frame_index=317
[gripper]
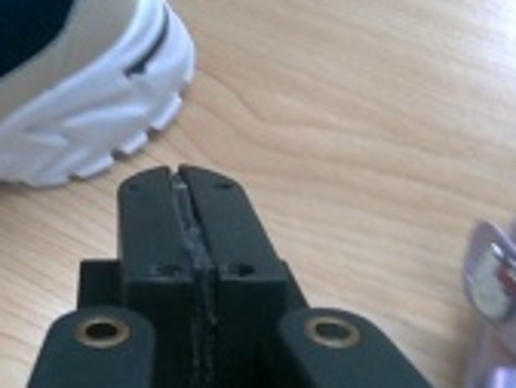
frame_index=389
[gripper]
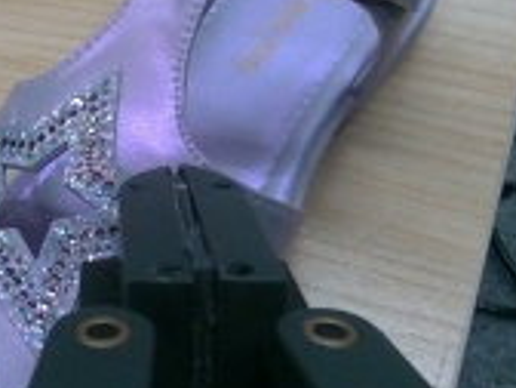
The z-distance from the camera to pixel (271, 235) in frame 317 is 8 inches.
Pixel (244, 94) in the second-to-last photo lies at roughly 10 inches from the camera.
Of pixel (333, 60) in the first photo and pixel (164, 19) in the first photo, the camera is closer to pixel (164, 19) in the first photo.
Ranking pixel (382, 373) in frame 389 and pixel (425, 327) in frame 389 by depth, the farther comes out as pixel (425, 327) in frame 389.
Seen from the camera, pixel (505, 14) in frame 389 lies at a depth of 8 inches.
